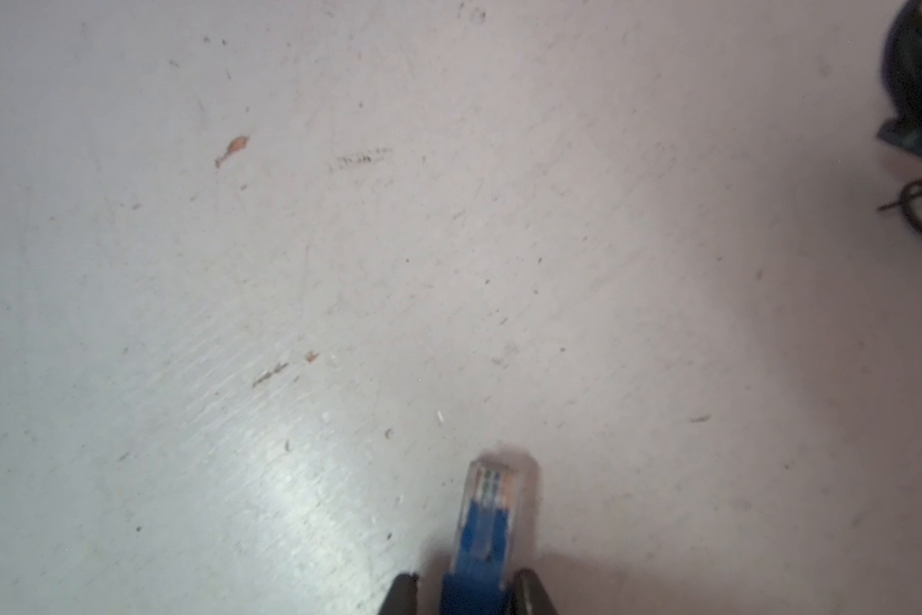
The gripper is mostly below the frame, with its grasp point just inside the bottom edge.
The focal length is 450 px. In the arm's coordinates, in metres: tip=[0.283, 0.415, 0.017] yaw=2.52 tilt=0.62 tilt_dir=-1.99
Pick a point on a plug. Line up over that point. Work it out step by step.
Plug: at (490, 517)
Spot straight below the gripper: (451, 598)
Error right in the picture: about 0.008 m
Error up in the picture: about 0.016 m
Picture right, in the arm's axes = (cos(yaw), sin(yaw)) = (cos(2.52), sin(2.52)) = (-0.813, 0.582)
Picture up, in the arm's axes = (-sin(yaw), cos(yaw)) = (-0.582, -0.813)
Move = error right * picture right + error up * picture up = 0.008 * (-0.813, 0.582) + 0.016 * (-0.582, -0.813) = (-0.016, -0.008) m
Goal = tip + move = (0.283, 0.415) + (-0.016, -0.008) = (0.267, 0.407) m
Length of the move = sqrt((-0.016)^2 + (-0.008)^2) = 0.018 m
Lined up before the move (within 0.02 m)? 0.018 < 0.02, so yes
